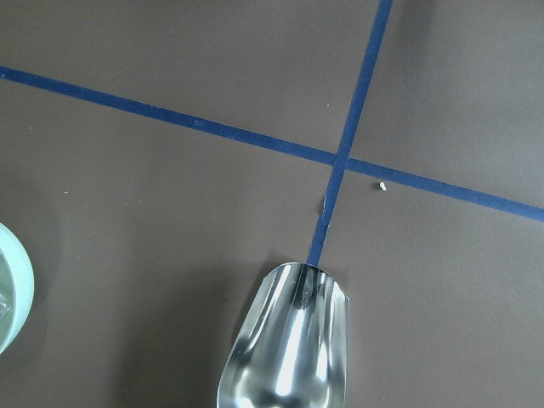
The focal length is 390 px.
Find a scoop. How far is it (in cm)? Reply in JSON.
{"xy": [287, 359], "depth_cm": 30.8}
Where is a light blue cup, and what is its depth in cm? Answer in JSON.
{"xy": [15, 268], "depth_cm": 29.8}
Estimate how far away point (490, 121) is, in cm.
32.0
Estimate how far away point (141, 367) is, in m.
0.341
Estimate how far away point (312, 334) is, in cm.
31.2
